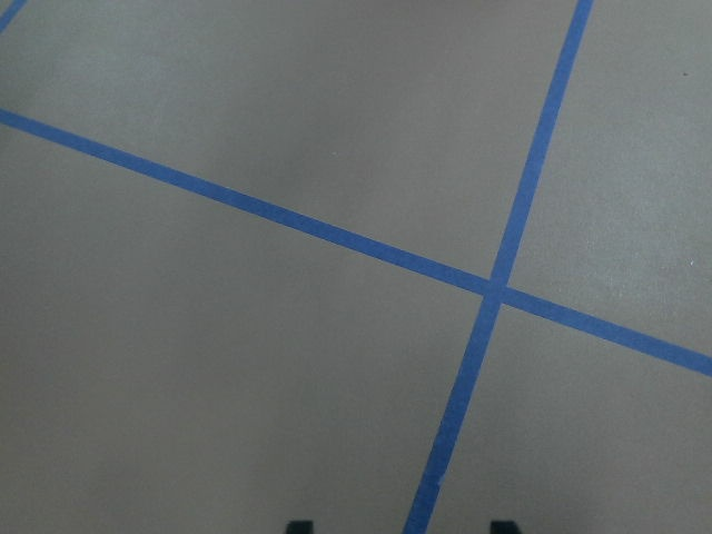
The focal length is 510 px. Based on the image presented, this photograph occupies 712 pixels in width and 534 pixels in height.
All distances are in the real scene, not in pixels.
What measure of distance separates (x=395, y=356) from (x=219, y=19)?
27.5 centimetres

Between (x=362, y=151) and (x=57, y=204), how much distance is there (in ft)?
0.639

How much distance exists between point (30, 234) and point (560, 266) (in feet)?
1.039

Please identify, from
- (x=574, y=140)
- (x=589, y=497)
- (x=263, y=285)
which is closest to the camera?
(x=589, y=497)

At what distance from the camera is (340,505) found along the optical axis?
0.249 meters

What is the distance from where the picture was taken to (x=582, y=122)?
321mm

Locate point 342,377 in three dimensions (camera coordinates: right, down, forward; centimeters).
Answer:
(-0.8, 5.9, 27.1)

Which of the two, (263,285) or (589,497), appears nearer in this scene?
(589,497)

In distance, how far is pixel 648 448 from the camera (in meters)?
0.250

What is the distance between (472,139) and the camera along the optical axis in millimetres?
322

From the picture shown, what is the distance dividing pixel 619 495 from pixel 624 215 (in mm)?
151

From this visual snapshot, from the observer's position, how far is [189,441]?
26.4 centimetres

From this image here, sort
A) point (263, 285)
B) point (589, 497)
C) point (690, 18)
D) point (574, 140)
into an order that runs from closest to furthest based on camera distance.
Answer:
point (589, 497)
point (263, 285)
point (574, 140)
point (690, 18)

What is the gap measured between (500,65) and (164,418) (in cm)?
30.0

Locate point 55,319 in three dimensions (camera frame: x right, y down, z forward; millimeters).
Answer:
(-173, 31, 294)

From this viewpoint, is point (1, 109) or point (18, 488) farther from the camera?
point (1, 109)

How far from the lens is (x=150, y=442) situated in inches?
10.43

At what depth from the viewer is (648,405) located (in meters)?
0.257

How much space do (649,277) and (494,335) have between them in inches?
3.64

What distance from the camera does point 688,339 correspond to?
0.268 metres

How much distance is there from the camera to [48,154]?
33.7 centimetres

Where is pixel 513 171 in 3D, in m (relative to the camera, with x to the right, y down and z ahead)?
(0.095, -0.057, 0.311)

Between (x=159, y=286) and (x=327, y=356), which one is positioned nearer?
(x=327, y=356)
